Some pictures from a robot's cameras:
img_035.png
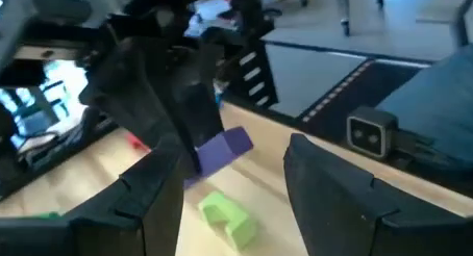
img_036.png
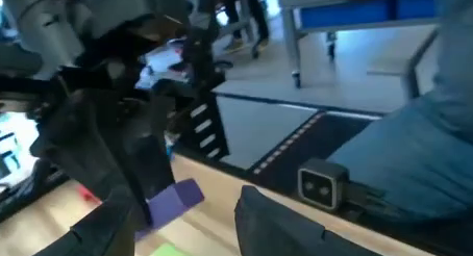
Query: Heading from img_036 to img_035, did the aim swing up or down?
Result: down
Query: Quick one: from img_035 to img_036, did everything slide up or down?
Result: down
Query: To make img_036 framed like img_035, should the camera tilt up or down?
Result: down
